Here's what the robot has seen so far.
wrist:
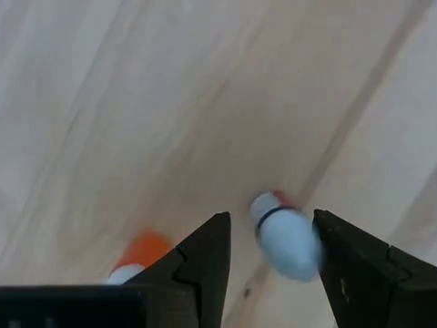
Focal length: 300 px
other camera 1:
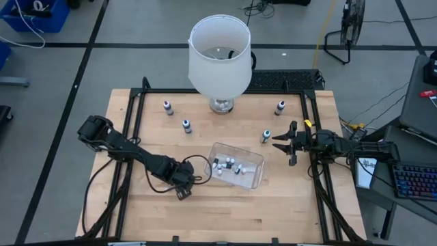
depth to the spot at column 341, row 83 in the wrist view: 0.12 metres
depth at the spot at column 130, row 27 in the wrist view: 0.11 metres
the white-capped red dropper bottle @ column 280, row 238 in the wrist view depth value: 0.09 metres
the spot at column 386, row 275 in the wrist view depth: 0.06 metres
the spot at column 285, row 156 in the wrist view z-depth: 0.12 metres
